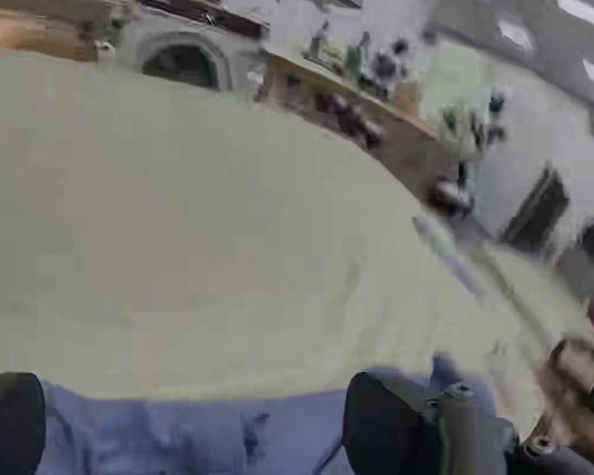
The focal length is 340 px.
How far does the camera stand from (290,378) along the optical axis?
295 millimetres

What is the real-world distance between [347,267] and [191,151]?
33.0 cm

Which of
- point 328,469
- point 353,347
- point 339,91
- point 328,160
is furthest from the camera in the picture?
point 339,91

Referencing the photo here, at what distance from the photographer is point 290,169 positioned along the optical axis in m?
0.728

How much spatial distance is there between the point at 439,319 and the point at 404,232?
28.3cm

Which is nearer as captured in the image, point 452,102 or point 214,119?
point 214,119

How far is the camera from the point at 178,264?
331mm

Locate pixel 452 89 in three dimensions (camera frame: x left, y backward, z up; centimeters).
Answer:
(-243.4, -451.5, 206.4)

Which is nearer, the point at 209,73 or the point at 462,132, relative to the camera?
the point at 209,73

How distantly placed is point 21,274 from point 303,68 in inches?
59.91

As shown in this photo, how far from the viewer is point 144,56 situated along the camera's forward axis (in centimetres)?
115.8

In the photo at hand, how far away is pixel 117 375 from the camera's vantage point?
0.207 m

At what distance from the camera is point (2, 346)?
16.3cm

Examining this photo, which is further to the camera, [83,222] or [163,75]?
[163,75]

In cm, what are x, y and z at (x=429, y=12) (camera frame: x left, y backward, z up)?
(-303.6, -578.1, 435.1)

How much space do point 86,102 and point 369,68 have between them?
4691 millimetres

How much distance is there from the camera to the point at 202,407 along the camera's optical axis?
0.739 feet

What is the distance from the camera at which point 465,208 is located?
3934mm

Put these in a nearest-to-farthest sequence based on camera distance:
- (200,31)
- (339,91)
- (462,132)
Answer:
(200,31), (339,91), (462,132)

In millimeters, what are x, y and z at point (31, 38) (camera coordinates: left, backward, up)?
(1309, -1174, 1071)

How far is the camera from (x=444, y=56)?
4779 millimetres

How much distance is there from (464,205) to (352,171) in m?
3.501

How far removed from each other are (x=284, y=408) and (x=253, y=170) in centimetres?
45.4
